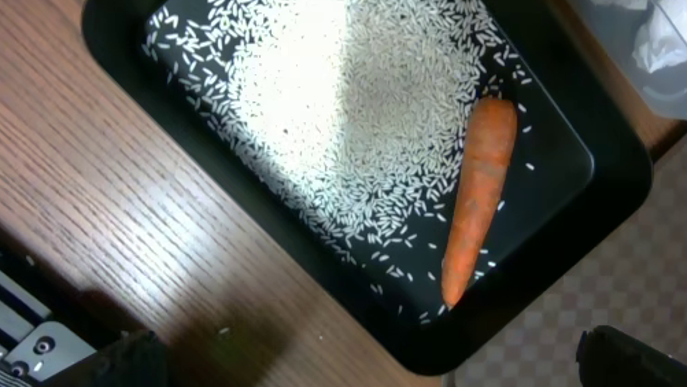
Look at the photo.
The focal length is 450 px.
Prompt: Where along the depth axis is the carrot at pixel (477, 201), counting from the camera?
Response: Somewhere near 25.6 centimetres.

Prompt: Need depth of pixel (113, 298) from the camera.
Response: Depth: 27.7 centimetres.

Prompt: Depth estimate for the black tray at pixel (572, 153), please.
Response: 27.8 centimetres.

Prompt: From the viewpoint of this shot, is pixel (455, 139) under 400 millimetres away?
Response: Yep.

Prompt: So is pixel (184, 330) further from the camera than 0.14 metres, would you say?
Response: Yep.

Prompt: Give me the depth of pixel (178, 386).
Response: I'd estimate 28.9 centimetres.

